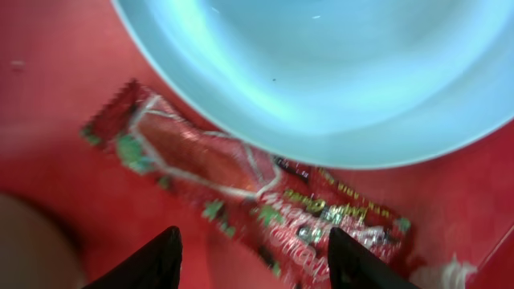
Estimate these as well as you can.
If you stood in front of the camera, facing it, which way, left or right, would you turn your head to look straight at the plate at <363, 83>? left
With x growing to the right, is centre_x minus the plate at <363, 83>'s x greater than zero? no
